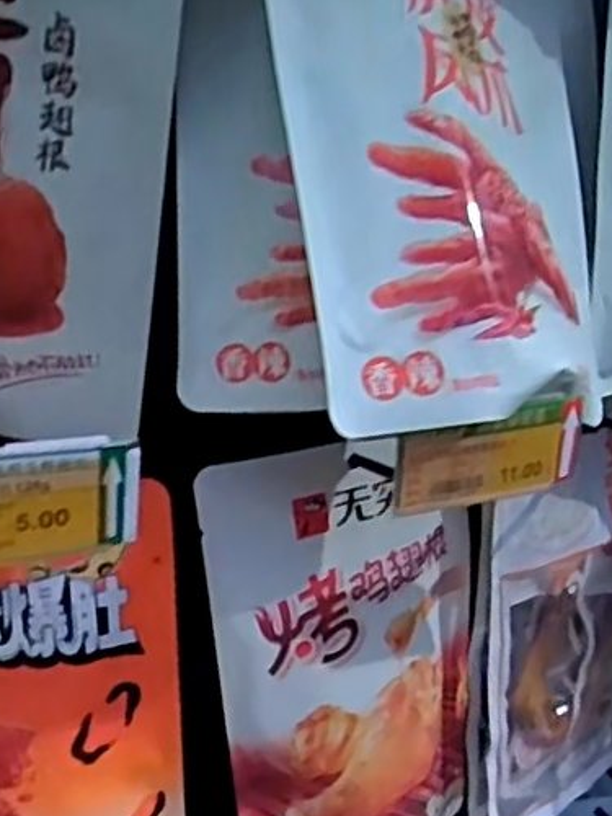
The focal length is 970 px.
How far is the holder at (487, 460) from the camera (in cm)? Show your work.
Opposite edges: (394, 487), (579, 432)
Real span ~ 7.8 cm
Span in pixels = sqrt((579 - 394)**2 + (487 - 432)**2) = 193 px
Distance = focal length * real span / span in pixels = 970 * 7.8 / 193 = 39.2 cm
